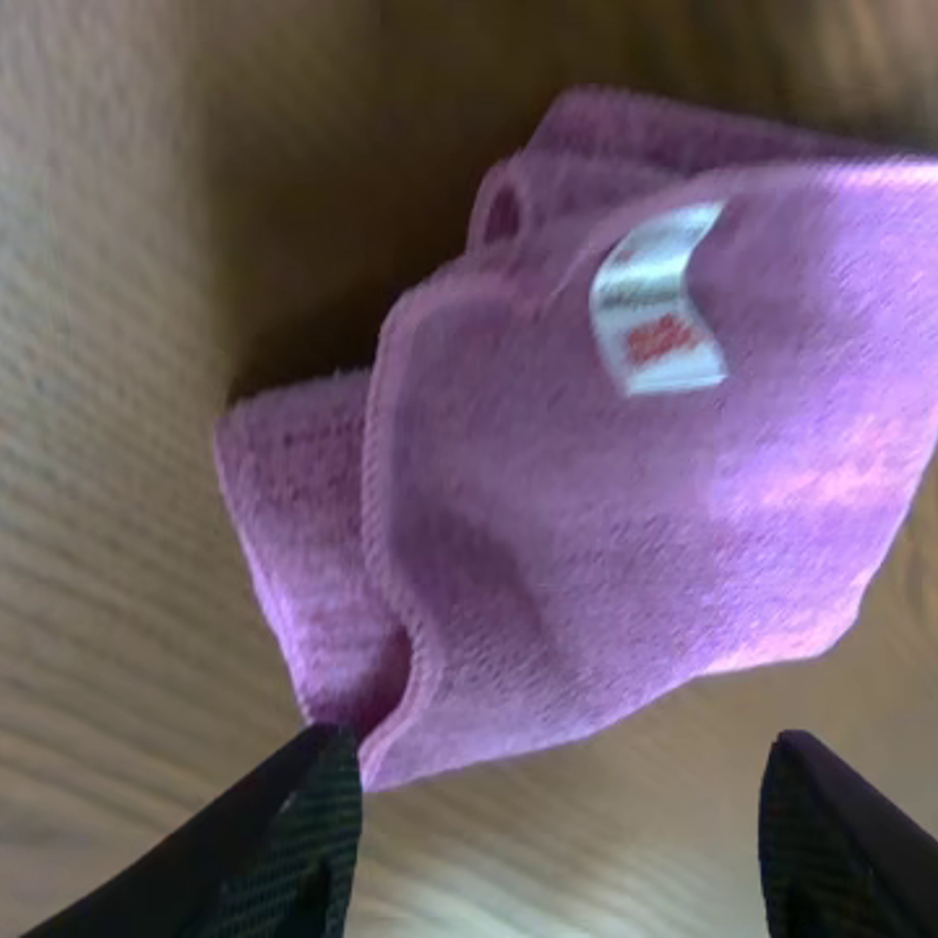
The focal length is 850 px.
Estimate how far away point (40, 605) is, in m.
0.15
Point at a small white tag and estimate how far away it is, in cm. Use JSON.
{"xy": [660, 350], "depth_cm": 14.7}
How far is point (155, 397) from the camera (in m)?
0.15
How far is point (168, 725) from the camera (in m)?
0.18
